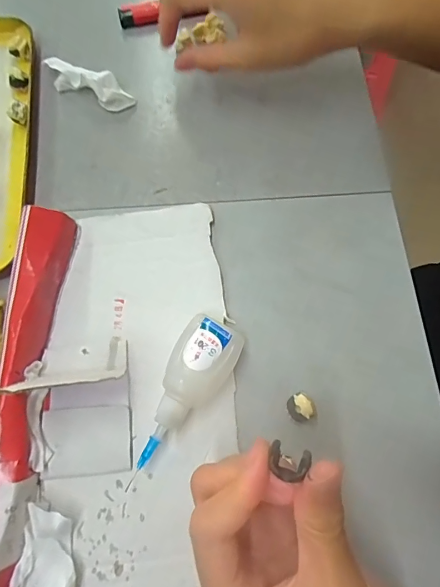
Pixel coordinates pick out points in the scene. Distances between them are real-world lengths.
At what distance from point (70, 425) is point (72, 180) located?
177mm

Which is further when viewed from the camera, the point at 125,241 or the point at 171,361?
the point at 125,241

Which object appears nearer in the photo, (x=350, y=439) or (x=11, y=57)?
(x=350, y=439)

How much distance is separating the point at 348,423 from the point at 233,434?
71 millimetres

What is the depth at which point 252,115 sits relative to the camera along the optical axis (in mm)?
322

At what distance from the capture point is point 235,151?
310 millimetres

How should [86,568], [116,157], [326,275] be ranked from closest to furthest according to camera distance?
[86,568], [326,275], [116,157]

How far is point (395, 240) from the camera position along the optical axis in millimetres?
277

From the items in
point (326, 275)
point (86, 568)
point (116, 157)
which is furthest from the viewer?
point (116, 157)

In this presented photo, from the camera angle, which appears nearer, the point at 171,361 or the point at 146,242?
the point at 171,361

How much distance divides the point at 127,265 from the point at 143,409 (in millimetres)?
97

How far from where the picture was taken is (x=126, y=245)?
278mm

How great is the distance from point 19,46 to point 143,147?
13.5 centimetres

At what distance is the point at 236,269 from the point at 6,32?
0.291 metres

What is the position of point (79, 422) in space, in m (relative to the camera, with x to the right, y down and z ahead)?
(-0.084, 0.077, 0.237)

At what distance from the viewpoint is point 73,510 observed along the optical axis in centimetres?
22.5

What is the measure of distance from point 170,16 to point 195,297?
199 millimetres

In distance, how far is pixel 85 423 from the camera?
9.30 inches

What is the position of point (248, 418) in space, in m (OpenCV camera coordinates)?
(0.017, 0.076, 0.241)

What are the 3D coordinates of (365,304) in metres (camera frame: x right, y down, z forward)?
(0.097, 0.008, 0.265)

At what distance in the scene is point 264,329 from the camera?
26.0 cm

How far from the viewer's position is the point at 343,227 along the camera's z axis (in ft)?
0.931

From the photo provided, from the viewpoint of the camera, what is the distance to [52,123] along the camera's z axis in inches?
12.36
